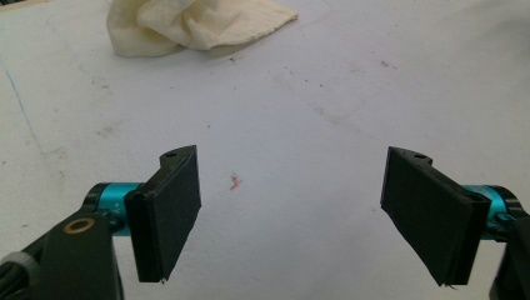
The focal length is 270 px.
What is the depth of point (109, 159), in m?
0.185
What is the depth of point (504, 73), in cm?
25.5
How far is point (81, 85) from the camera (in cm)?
23.4
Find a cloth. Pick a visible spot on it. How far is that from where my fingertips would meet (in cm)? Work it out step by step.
Where the fingertips would meet: pixel (288, 168), depth: about 11.4 cm
Cloth: pixel (151, 25), depth: about 23.6 cm
Forward = object depth - fingertip depth = 23.6 - 11.4 = 12.2 cm
Right of the fingertips: about -10.9 cm
Down from the fingertips: about -11.6 cm
Distance = sqrt(forward^2 + right^2 + down^2) = sqrt(12.2^2 + (-10.9)^2 + (-11.6)^2) = 20.1 cm
